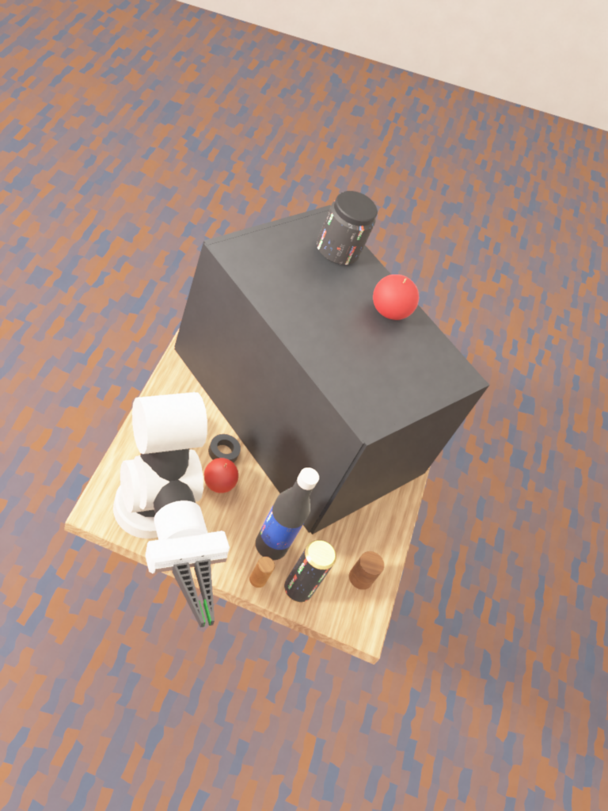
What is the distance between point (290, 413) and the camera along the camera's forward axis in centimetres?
154.7

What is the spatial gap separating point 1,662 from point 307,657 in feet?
2.426

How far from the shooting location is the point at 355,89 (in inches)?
155.40

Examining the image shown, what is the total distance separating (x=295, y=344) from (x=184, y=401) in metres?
0.236

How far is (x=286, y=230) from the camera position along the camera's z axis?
5.453 feet

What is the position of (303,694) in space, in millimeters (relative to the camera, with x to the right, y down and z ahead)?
(-1, 715, 2237)

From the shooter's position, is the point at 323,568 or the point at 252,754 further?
the point at 252,754

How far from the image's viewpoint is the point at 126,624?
2.211m

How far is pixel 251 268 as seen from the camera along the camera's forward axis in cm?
157.6

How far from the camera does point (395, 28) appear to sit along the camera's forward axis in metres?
4.012

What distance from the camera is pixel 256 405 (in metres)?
1.626

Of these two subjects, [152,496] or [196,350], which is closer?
[152,496]

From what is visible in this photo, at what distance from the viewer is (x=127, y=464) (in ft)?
4.789

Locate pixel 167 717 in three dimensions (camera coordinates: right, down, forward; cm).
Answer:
(-31.9, 72.9, 210.6)

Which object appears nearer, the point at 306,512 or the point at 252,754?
the point at 306,512

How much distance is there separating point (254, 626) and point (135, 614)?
0.992 feet

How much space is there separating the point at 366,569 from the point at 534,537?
1.337 metres
